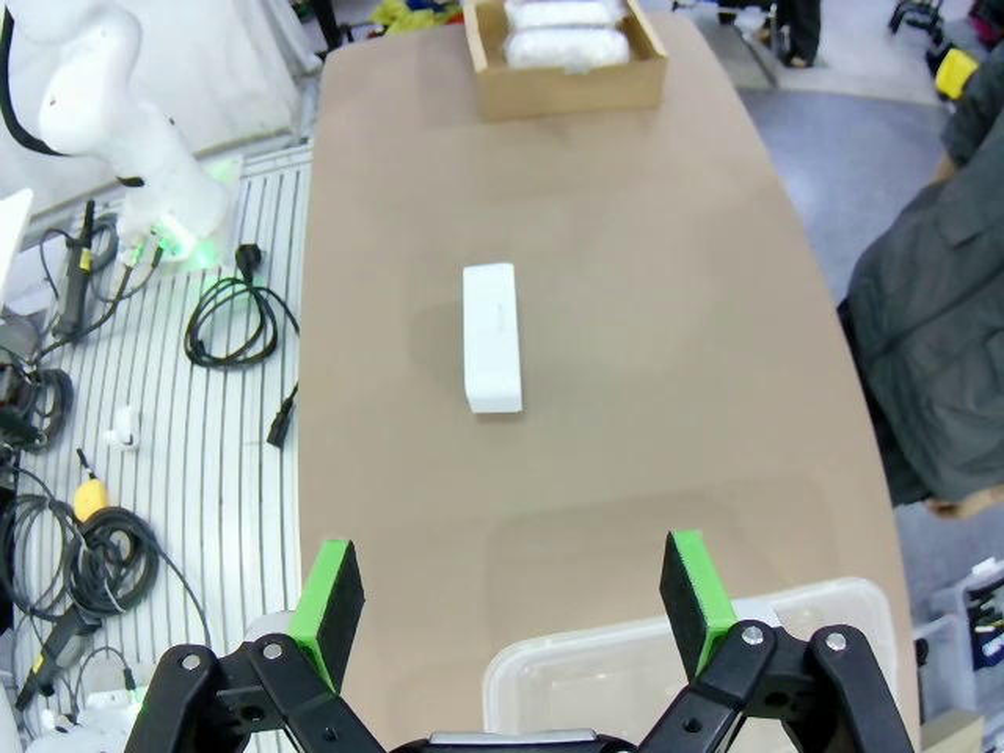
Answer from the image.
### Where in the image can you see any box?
(565,87)

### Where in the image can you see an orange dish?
Not in the image

